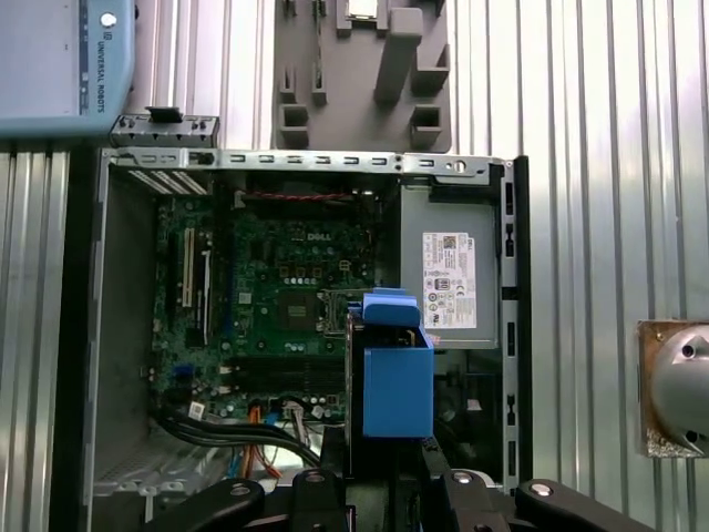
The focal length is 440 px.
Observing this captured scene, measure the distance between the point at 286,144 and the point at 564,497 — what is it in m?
0.46

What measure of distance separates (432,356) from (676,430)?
0.52m

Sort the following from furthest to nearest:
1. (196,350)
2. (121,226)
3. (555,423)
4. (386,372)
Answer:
(555,423)
(196,350)
(121,226)
(386,372)

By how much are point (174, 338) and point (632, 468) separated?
54.6cm

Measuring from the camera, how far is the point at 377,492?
130mm

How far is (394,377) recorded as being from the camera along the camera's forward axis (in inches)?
4.86

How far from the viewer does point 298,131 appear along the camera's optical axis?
47.6 centimetres

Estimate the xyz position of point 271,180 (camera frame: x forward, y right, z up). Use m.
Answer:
(0.349, -0.066, 0.072)

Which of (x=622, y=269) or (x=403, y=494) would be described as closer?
(x=403, y=494)

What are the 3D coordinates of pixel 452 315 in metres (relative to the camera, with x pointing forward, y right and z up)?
(0.352, 0.078, -0.036)

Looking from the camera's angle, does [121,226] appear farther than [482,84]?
No

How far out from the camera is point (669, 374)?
485mm

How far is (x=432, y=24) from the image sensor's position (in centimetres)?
52.7

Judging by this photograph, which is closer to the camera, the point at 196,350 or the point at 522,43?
the point at 196,350

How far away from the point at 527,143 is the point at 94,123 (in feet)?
1.63

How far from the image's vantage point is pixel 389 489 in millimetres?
129

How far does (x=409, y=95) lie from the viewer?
0.52 meters

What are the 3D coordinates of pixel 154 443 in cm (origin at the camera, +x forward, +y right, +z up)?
(44.4, -20.4, -17.6)

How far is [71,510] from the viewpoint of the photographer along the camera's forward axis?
313 mm

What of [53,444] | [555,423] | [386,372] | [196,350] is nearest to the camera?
[386,372]

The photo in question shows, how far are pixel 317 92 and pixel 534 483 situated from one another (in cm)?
46.6

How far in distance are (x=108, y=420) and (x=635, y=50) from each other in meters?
0.71

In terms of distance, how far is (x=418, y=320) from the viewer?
0.423 ft
